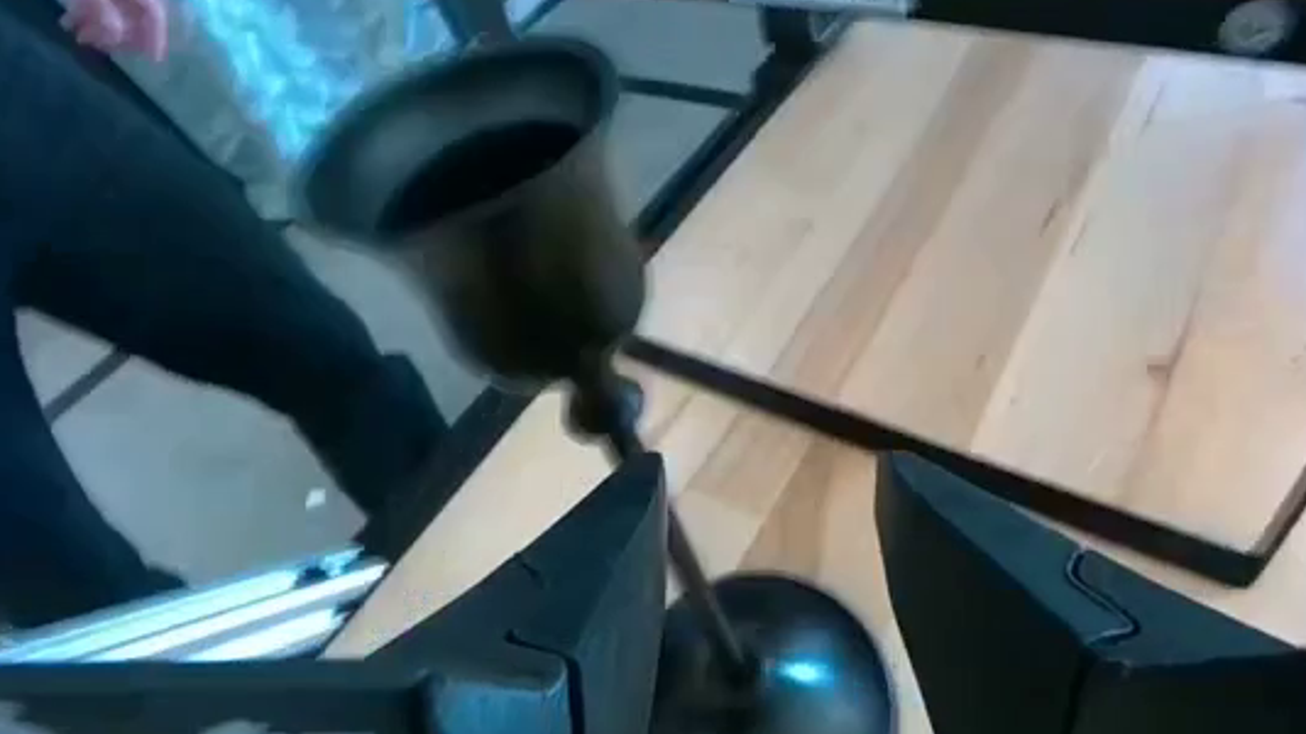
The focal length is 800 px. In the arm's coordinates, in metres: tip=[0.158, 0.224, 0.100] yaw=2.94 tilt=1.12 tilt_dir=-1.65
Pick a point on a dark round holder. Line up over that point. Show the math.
Dark round holder: at (453, 177)
Spot straight below the gripper: (869, 729)
Offset right in the image ≈ -0.026 m
Offset up in the image ≈ 0.011 m
Image right, in the arm's axes = (cos(yaw), sin(yaw)) = (cos(2.94), sin(2.94)) = (-0.980, 0.200)
Image up, in the arm's axes = (-sin(yaw), cos(yaw)) = (-0.200, -0.980)
Move = offset right × image right + offset up × image up = -0.026 × (-0.980, 0.200) + 0.011 × (-0.200, -0.980) = (0.023, -0.016) m
Goal = tip + move = (0.158, 0.224) + (0.023, -0.016) = (0.181, 0.208) m
Length of the move = √(0.023² + (-0.016)²) = 0.028 m
Lined up before moving (within 0.02 m)? 0.028 ≥ 0.02, so no
